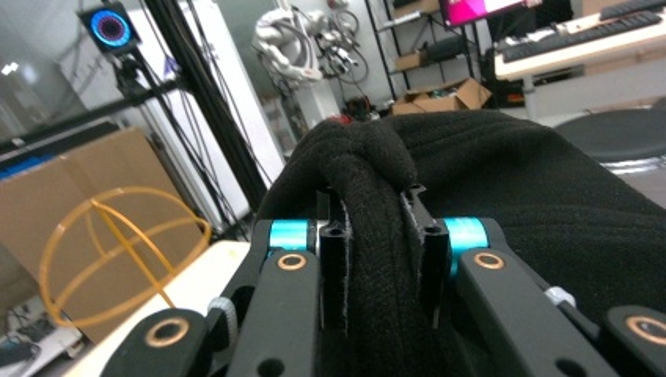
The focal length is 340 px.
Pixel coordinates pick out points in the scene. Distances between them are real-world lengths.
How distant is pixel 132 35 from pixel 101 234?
104.0cm

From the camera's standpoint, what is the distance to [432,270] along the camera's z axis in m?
0.08

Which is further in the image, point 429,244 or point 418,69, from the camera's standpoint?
point 418,69

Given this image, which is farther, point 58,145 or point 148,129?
point 148,129

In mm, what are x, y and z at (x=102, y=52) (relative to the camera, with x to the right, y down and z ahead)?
(-730, -436, 1076)

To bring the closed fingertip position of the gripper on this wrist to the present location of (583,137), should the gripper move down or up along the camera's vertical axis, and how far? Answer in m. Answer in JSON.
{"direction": "up", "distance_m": 0.144}

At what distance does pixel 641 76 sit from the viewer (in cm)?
135.6

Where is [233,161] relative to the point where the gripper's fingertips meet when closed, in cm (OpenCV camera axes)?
(-44.0, -13.2, 137.4)

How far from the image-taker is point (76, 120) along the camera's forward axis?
42.26 inches

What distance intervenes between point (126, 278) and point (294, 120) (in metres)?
1.99

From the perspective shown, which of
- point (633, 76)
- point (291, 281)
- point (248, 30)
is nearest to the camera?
point (291, 281)

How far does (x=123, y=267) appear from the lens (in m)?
1.75

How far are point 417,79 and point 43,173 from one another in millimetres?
3030

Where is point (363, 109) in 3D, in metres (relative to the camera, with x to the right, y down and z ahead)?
(0.310, -0.790, 3.354)

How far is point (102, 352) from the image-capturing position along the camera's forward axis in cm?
55.4

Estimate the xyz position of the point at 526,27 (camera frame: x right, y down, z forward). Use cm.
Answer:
(90.3, -75.1, 156.8)

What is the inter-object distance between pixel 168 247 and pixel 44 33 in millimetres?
1689

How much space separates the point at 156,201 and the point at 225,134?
72.3 centimetres

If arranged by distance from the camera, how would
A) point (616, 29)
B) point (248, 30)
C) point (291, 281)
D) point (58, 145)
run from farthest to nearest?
point (248, 30) > point (58, 145) > point (616, 29) > point (291, 281)

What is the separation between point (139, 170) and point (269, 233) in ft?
6.56

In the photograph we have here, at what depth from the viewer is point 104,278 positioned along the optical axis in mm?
1701

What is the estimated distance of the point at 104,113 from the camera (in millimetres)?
1136

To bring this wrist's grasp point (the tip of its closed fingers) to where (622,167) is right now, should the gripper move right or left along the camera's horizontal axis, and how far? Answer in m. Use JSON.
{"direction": "right", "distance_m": 0.653}

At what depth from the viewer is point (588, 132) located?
0.89m

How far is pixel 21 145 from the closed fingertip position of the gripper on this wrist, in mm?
1247

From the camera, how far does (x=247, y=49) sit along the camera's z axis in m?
3.08

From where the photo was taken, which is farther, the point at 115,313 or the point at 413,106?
the point at 413,106
